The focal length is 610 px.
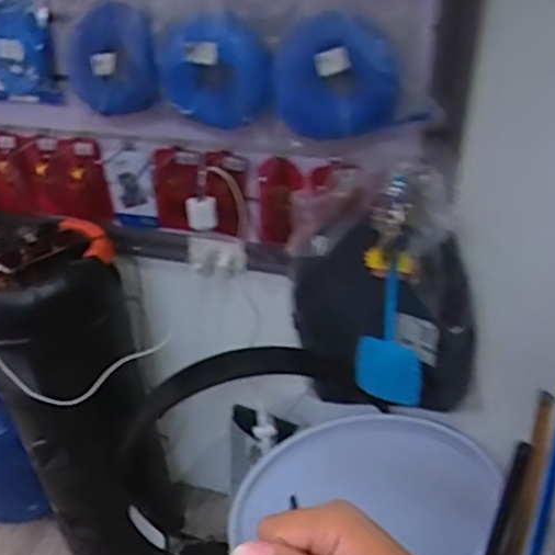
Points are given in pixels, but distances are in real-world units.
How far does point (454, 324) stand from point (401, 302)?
9.6 cm

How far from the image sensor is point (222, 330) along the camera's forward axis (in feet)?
4.08

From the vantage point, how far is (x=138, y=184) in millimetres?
1114

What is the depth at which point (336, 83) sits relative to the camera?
84.8 cm

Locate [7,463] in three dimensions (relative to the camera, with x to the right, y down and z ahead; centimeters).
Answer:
(-66.2, 45.5, 148.0)

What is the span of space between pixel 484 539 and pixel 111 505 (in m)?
0.83

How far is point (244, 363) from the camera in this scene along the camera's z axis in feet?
4.02

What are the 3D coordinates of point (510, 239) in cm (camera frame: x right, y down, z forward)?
(36.1, -5.8, 94.7)

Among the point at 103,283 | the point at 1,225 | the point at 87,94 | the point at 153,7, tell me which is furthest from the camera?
the point at 1,225

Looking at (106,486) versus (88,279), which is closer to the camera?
(88,279)

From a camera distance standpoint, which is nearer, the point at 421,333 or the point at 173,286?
the point at 421,333

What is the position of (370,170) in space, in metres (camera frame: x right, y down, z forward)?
(0.142, -0.164, 0.940)

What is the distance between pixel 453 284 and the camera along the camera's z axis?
1.03 m

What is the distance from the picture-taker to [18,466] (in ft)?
4.88

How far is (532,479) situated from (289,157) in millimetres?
860

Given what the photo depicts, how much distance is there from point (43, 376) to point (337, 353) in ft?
1.77

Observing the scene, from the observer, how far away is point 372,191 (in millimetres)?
958

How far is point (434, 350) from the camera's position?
112.6cm

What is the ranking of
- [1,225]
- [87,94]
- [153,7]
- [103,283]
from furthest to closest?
1. [1,225]
2. [103,283]
3. [87,94]
4. [153,7]

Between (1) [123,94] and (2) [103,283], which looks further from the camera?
(2) [103,283]

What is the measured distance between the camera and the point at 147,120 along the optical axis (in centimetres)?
102.9

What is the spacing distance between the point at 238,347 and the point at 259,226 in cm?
28.3

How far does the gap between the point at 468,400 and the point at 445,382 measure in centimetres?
9.3
